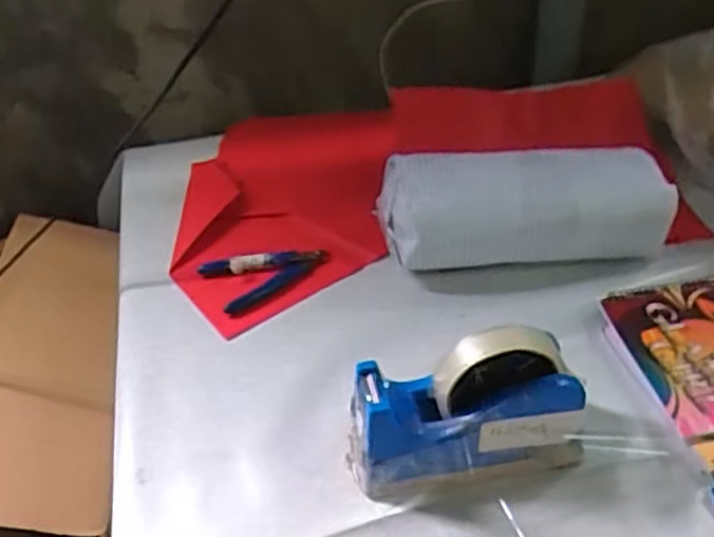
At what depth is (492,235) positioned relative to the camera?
0.640 m

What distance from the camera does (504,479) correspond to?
51.5 centimetres

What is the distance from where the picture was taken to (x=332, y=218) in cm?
89.8

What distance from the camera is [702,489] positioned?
0.497 metres

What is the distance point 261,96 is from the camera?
0.991 meters

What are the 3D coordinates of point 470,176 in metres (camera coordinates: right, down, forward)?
(0.104, -0.085, 0.660)

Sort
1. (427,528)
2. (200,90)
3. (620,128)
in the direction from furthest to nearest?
(200,90)
(620,128)
(427,528)

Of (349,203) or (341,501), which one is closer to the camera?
(341,501)

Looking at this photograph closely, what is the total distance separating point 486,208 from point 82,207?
0.629m

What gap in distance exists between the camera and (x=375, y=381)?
19.24 inches

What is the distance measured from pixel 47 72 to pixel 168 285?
36.4 centimetres

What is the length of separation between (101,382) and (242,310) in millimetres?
191

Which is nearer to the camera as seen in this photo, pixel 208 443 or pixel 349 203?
pixel 208 443

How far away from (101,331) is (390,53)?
0.557 m

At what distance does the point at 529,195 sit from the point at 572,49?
1.397ft

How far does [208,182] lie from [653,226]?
455 mm

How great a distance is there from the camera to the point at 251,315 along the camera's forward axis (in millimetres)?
652

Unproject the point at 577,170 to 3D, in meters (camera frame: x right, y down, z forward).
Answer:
(0.199, -0.088, 0.650)

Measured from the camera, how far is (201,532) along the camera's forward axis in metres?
0.498

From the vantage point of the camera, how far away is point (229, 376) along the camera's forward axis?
0.599 meters

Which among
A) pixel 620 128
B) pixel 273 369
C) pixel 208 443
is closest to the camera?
pixel 208 443

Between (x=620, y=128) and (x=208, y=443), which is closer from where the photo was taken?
(x=208, y=443)

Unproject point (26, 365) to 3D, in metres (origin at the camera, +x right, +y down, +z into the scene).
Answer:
(-0.328, 0.096, 0.715)
